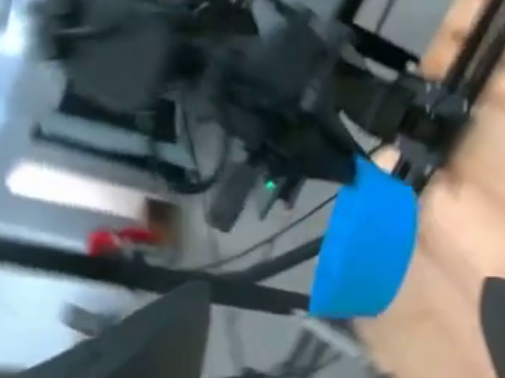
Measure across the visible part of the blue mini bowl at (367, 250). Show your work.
Physical size: about 9.6 cm
Edges: (344, 317), (391, 178)
Size in the image = sqrt((391 - 344)^2 + (317 - 178)^2) = 147 px
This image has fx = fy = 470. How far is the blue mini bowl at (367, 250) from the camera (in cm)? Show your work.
Distance = focal length * physical size / size in the image = 470 * 9.6 / 147 = 30.7 cm
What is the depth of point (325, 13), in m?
0.952
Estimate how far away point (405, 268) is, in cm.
29.7
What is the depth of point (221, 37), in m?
0.316
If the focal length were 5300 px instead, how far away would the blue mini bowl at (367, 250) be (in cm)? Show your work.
Distance = focal length * physical size / size in the image = 5300 * 9.6 / 147 = 346.1 cm
